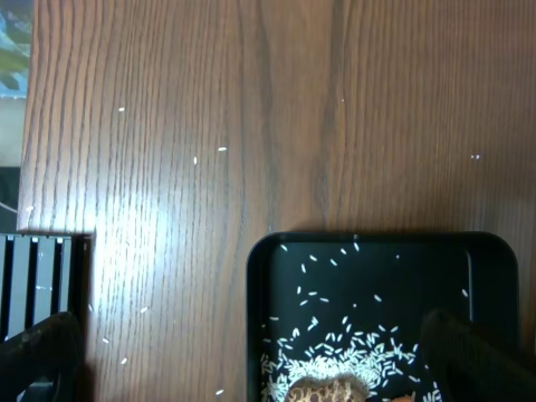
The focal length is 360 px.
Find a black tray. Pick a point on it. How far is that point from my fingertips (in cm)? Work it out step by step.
Where the fingertips would meet: at (247, 330), depth ≈ 9.5 cm
Black tray: at (411, 268), depth ≈ 28.6 cm
Forward = object depth − fingertip depth = 28.6 − 9.5 = 19.1 cm
Right of the fingertips ≈ 12.8 cm
Down from the fingertips ≈ 1.9 cm
Distance = √(forward² + right² + down²) = √(19.1² + 12.8² + 1.9²) = 23.1 cm
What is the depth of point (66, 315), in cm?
8.9
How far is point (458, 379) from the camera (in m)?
0.080
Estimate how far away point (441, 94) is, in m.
0.294
